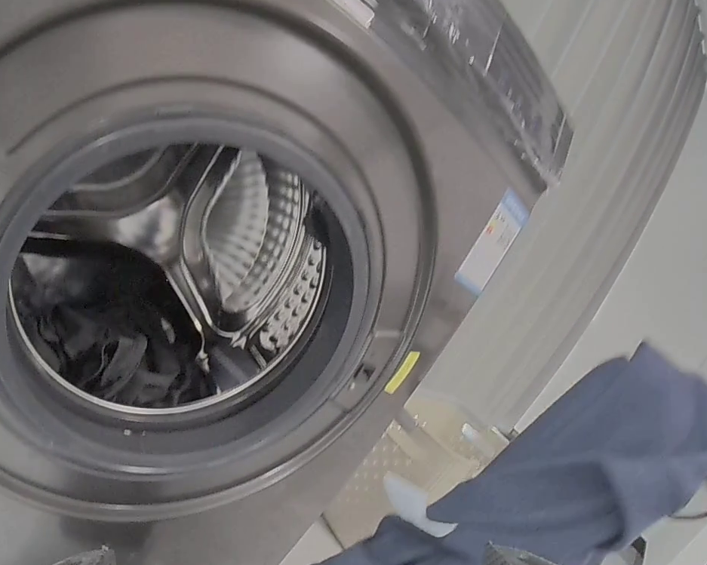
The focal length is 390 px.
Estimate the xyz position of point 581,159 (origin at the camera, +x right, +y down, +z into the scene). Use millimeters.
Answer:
(917, -515, 1493)

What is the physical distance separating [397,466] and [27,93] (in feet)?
2.582

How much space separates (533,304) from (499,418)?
0.821m

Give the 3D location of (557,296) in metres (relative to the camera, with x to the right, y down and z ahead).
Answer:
(1.013, 0.040, 1.881)

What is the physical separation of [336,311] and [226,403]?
168mm

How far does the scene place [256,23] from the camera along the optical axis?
22.8 cm

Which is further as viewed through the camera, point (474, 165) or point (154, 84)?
point (474, 165)

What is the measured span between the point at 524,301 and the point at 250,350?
4.711 ft

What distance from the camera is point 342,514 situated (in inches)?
30.59

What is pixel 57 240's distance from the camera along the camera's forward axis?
440mm

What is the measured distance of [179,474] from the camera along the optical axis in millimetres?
336

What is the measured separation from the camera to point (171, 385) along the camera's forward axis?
1.455 feet

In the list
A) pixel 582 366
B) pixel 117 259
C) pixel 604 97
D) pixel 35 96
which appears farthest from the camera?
pixel 582 366

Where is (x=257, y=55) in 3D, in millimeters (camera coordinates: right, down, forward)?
(-57, -151, 239)

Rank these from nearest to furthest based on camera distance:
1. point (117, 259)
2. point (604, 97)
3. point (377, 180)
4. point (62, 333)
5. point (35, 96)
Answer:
1. point (35, 96)
2. point (377, 180)
3. point (62, 333)
4. point (117, 259)
5. point (604, 97)

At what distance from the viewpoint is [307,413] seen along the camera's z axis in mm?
405

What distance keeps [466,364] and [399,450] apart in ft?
3.481

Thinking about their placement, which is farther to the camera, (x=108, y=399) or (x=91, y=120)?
(x=108, y=399)

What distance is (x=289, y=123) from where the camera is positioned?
0.891 ft

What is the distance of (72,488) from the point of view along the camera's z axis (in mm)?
273

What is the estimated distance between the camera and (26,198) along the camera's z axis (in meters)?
0.187

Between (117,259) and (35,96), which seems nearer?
(35,96)

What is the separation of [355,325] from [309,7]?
0.882 ft
